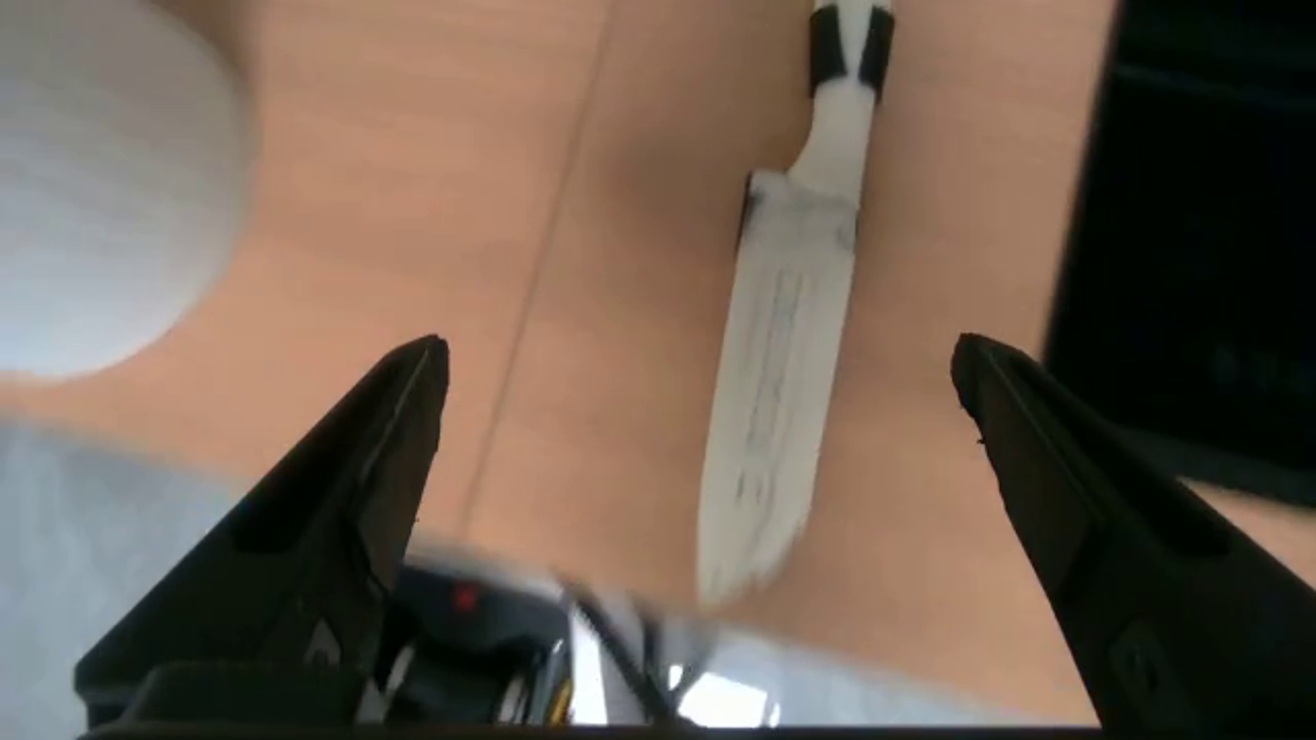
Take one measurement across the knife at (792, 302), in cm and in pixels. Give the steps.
Physical size ≈ 3.8 cm
Endpoints: (733, 293), (845, 311)
Size in the image = √((845 − 733)² + (311 − 293)²) = 113 px
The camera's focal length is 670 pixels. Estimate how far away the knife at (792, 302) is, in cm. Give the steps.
Depth = focal length × physical size ÷ size in the image = 670 × 3.8 ÷ 113 = 22.5 cm
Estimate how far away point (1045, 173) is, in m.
0.257
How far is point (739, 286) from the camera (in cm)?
23.0
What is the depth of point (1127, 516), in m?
0.085
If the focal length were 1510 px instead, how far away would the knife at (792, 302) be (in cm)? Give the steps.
Depth = focal length × physical size ÷ size in the image = 1510 × 3.8 ÷ 113 = 50.8 cm
